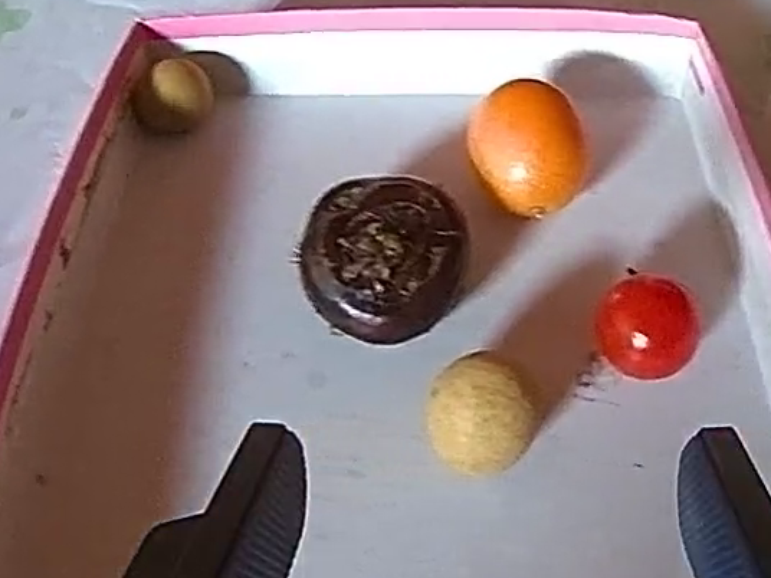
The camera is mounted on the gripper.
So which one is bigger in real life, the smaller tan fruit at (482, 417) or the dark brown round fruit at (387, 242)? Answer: the dark brown round fruit
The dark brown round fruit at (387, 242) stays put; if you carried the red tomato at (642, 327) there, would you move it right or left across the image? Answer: left
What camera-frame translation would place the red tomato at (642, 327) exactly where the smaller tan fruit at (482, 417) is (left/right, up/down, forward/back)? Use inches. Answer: left 1.5 inches, down 0.6 inches, back 0.8 inches
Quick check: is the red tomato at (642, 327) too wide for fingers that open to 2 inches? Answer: no
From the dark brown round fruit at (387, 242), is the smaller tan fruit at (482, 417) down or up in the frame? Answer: down
